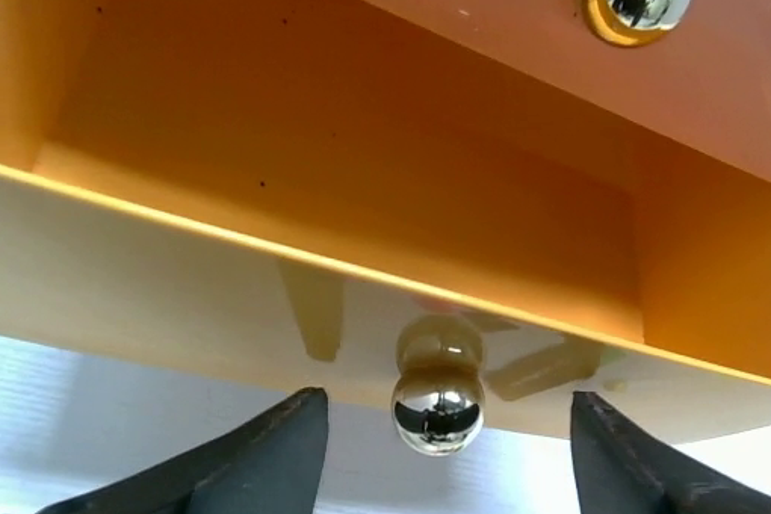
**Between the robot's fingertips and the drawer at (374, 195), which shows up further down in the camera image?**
The robot's fingertips are further down in the camera image.

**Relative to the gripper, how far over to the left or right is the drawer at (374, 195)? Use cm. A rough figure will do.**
Roughly 3cm to the left for the drawer at (374, 195).

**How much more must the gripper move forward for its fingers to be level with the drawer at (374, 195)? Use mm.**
Around 83mm to go.

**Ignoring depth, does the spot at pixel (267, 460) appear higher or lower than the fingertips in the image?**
In the image, the spot at pixel (267, 460) appears lower than the fingertips.

